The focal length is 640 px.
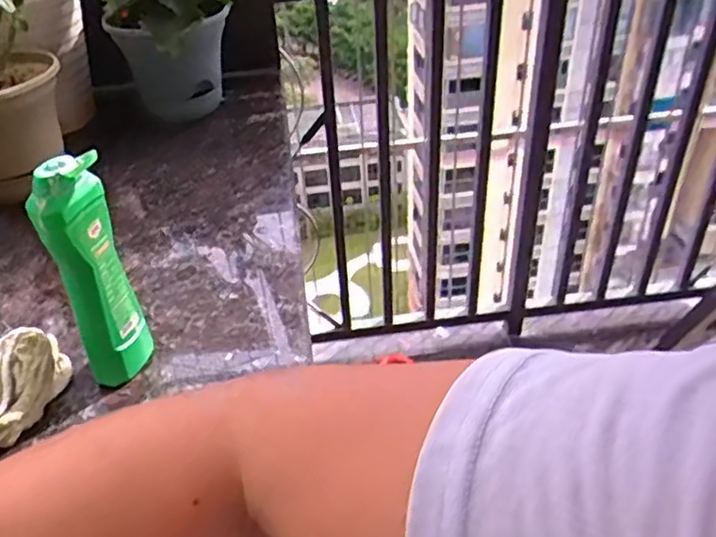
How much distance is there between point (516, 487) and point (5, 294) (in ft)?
2.20

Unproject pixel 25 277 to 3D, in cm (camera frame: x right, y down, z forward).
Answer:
(-37.5, 1.0, 70.6)

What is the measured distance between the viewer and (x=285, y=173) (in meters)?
0.89

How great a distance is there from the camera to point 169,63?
0.93 metres

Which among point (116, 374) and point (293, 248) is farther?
point (293, 248)

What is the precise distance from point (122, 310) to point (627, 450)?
47.1 cm

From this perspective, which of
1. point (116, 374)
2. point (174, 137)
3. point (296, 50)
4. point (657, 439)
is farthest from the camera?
point (296, 50)

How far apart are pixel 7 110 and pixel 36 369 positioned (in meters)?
0.42

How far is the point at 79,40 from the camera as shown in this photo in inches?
39.95

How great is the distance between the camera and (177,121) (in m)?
1.04

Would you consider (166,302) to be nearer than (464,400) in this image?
No

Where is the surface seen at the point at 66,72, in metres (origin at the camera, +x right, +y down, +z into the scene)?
(-0.457, -0.308, 0.983)

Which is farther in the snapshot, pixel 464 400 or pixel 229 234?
pixel 229 234

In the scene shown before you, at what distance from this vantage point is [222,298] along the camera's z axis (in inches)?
25.82

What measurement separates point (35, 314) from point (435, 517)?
0.59 meters

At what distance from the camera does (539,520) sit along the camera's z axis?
0.545ft

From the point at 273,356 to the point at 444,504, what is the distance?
0.42 meters

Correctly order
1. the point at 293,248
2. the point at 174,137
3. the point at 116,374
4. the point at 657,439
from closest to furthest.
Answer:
the point at 657,439 → the point at 116,374 → the point at 293,248 → the point at 174,137

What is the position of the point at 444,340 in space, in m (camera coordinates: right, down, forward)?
(0.228, 0.192, 1.723)

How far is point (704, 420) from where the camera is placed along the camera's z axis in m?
0.16

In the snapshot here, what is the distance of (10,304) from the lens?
2.186 feet

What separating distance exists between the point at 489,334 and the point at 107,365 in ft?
4.31

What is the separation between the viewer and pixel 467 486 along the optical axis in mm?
180
